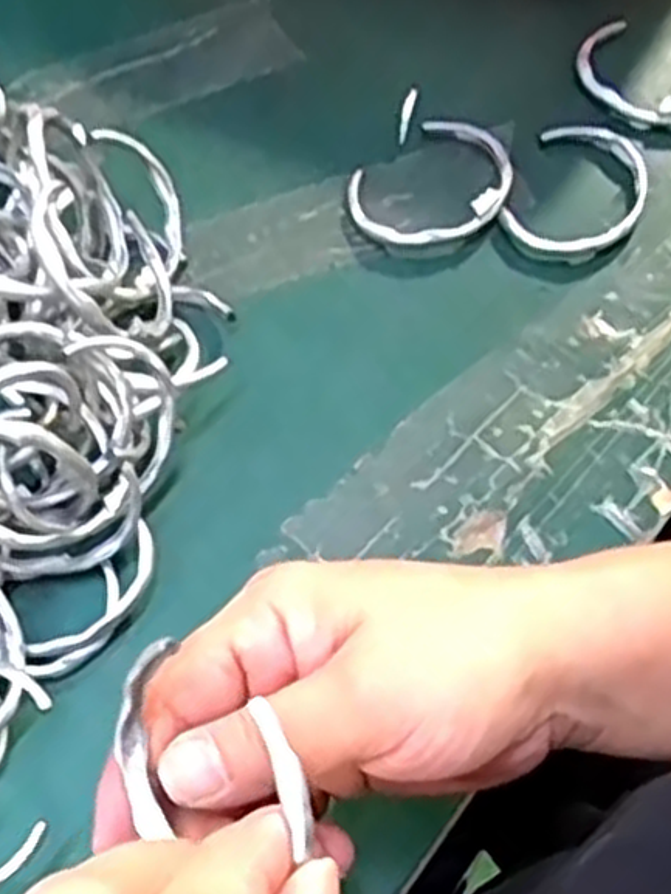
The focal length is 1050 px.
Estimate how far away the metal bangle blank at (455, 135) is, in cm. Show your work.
Opposite edges: (346, 189), (512, 188)
Actual size ~ 6.7 cm
Size in the image = sqrt((512 - 346)**2 + (189 - 188)**2) = 166 px
Distance from the camera = focal length * actual size / size in the image = 1050 * 6.7 / 166 = 42.4 cm
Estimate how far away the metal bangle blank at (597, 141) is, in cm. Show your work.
Opposite edges: (501, 208), (645, 207)
Actual size ~ 5.8 cm
Size in the image = sqrt((645 - 501)**2 + (208 - 207)**2) = 144 px
Distance from the camera = focal length * actual size / size in the image = 1050 * 5.8 / 144 = 42.3 cm
